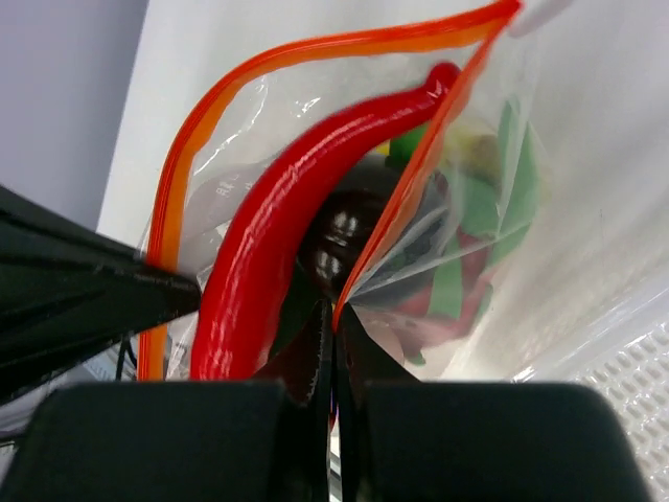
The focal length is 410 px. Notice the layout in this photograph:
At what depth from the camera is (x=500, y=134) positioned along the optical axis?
30.9 cm

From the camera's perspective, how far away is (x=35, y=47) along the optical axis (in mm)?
480

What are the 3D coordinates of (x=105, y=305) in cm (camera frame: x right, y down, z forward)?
(-8.2, 1.8, 14.3)

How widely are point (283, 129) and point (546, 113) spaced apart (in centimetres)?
24.2

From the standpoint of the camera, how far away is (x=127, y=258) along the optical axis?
0.145 m

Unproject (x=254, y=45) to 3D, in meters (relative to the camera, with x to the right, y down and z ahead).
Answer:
(-0.090, -0.224, 0.433)

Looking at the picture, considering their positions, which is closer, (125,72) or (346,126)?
(346,126)

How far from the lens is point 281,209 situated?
14.5 cm

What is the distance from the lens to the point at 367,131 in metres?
0.148

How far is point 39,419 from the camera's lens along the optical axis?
32 millimetres

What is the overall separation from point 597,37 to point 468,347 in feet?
0.833

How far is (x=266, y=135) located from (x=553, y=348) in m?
0.336

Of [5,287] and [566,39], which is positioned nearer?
[5,287]

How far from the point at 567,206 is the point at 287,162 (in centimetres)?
24.9

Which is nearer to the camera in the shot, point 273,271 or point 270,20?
point 273,271

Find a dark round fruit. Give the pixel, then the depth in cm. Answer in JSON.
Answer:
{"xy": [339, 235], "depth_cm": 16.8}

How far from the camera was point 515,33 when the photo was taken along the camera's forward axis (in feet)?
1.023

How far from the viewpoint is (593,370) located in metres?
0.306

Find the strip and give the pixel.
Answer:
[402,199]
